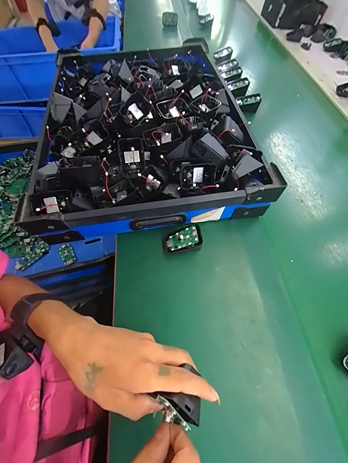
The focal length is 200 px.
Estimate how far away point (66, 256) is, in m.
0.520
